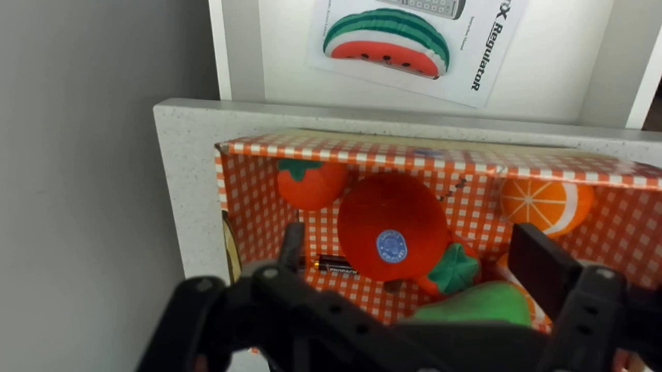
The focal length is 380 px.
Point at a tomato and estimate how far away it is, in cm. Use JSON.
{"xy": [311, 186], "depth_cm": 27.8}
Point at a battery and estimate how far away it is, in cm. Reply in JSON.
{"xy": [336, 265], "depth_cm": 35.6}
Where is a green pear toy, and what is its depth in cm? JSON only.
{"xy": [481, 305], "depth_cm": 25.2}
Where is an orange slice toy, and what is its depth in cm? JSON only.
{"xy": [545, 206], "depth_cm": 25.4}
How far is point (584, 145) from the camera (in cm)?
27.9
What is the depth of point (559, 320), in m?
0.09
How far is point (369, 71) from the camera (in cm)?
44.3
